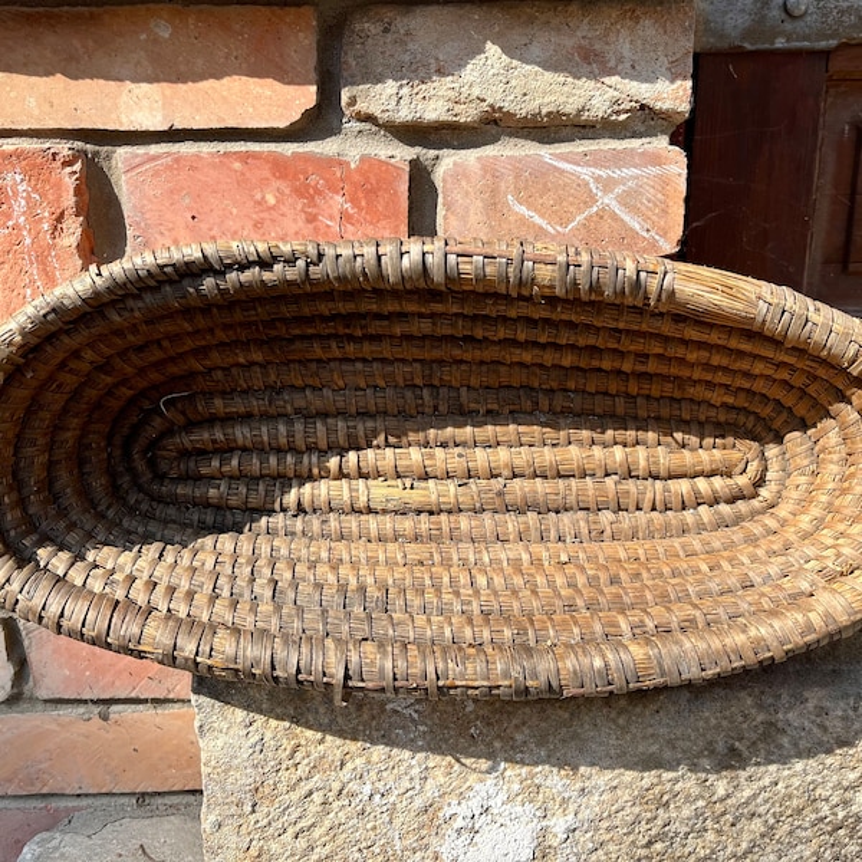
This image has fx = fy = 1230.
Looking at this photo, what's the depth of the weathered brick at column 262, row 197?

0.706 m

